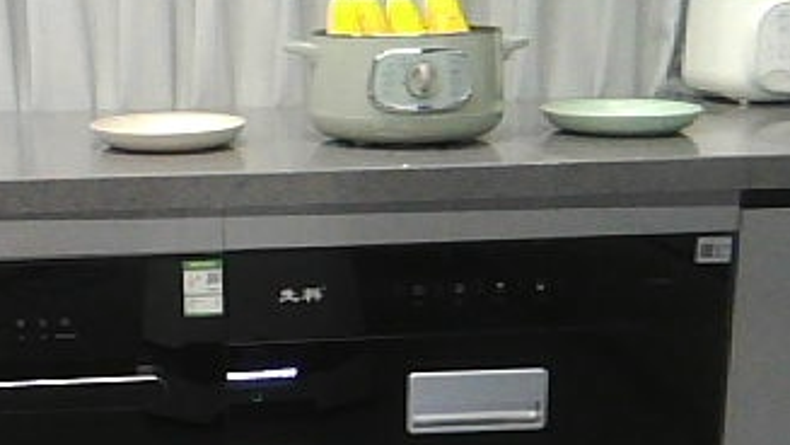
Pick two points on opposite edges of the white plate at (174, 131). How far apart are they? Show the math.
Actual size ~ 18.4 cm
Endpoints: (95, 131), (237, 131)
Apparent size = 237 - 95 = 142 px
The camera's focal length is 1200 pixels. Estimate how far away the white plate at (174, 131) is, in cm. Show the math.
Distance = focal length * actual size / apparent size = 1200 * 18.4 / 142 = 155.5 cm
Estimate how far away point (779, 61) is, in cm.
170.4
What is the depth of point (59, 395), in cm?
132.0
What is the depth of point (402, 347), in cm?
134.1
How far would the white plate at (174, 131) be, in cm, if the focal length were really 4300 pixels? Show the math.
Distance = focal length * actual size / apparent size = 4300 * 18.4 / 142 = 557.2 cm
